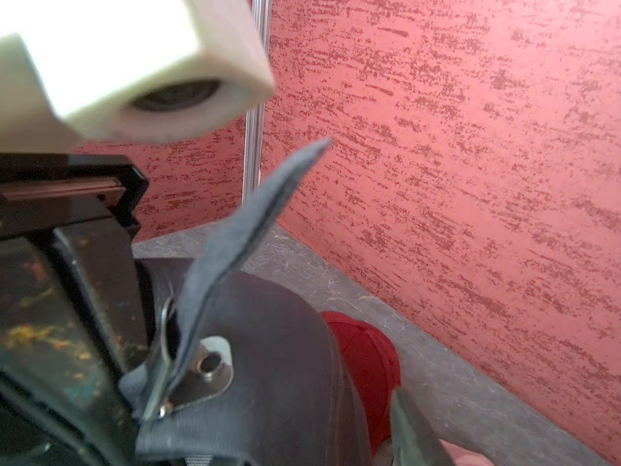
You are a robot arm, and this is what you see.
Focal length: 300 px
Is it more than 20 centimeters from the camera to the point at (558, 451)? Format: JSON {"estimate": true}
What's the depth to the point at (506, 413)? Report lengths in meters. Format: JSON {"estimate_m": 0.474}
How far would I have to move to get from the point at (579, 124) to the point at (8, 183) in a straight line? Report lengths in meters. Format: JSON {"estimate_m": 0.520}
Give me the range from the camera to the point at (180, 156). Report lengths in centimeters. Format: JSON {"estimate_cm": 75.4}
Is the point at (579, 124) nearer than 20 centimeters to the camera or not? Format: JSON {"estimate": false}
